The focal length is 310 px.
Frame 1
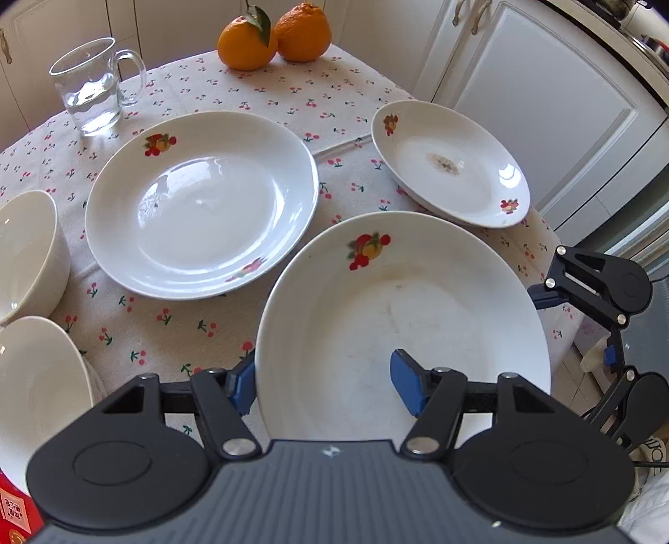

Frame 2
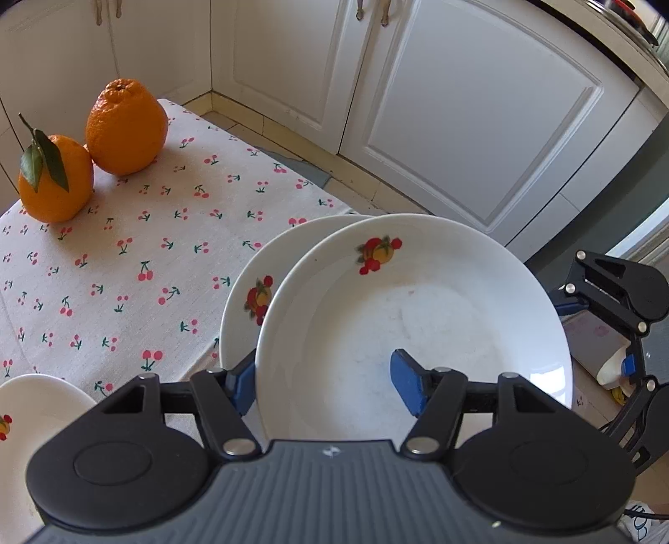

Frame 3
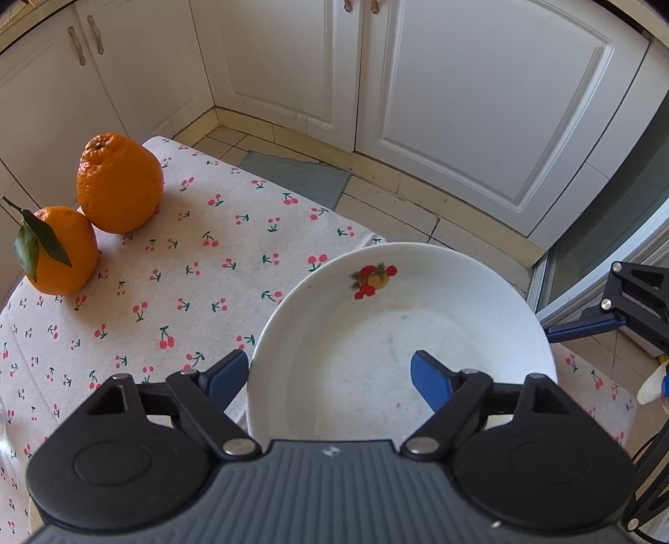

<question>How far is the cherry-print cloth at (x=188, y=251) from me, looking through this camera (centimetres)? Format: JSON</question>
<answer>{"answer_cm": 23.1}</answer>
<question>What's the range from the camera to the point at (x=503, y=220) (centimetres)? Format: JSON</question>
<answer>{"answer_cm": 78.2}</answer>
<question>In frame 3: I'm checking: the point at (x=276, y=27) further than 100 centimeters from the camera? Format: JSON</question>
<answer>{"answer": false}</answer>
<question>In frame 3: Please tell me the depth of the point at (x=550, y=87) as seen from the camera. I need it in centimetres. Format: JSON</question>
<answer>{"answer_cm": 41.5}</answer>
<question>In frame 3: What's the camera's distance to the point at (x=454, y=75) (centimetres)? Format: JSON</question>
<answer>{"answer_cm": 53.0}</answer>
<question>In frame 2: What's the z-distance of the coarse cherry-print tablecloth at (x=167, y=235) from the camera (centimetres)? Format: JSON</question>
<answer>{"answer_cm": 21.9}</answer>
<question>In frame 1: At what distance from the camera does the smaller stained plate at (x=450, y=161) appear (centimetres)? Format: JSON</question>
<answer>{"answer_cm": 30.3}</answer>
